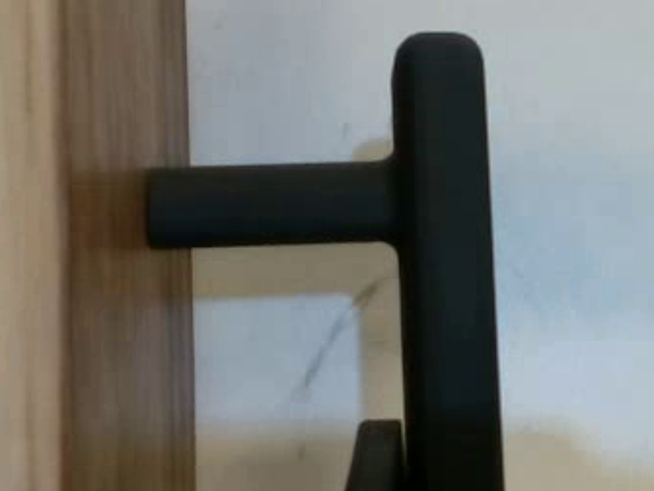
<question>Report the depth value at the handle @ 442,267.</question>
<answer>7 in</answer>
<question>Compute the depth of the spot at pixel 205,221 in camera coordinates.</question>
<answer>7 in</answer>
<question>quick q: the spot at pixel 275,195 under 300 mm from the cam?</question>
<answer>Yes</answer>
